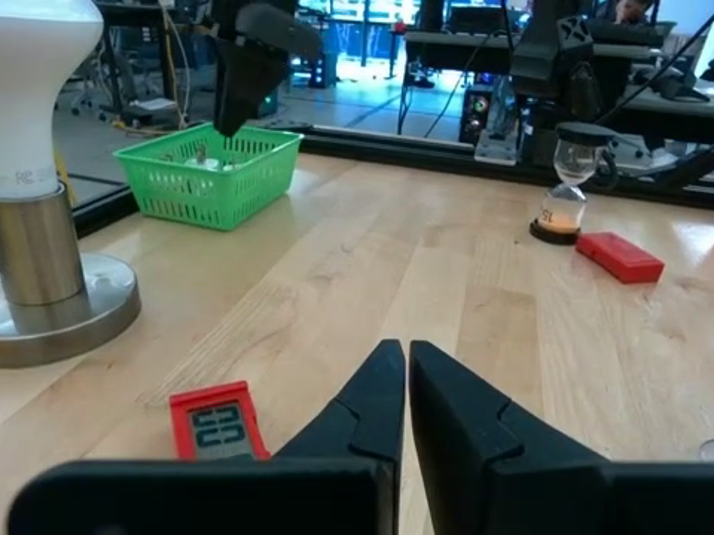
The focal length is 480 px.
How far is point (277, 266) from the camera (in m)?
0.359
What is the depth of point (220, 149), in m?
0.523
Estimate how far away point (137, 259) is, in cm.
35.5
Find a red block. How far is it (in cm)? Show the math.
Position in the image: (626, 260)
Opposite edges: (581, 236), (657, 280)
Size in the image = √((657 - 581)² + (280 - 236)²) = 88 px
Actual size ≈ 6.7 cm
Distance = focal length × actual size / size in the image = 480 × 6.7 / 88 = 36.5 cm
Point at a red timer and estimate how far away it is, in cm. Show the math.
Position in the image: (213, 410)
Opposite edges: (174, 434), (254, 419)
Size in the image = √((254 - 174)² + (434 - 419)²) = 81 px
Actual size ≈ 3.3 cm
Distance = focal length × actual size / size in the image = 480 × 3.3 / 81 = 19.6 cm
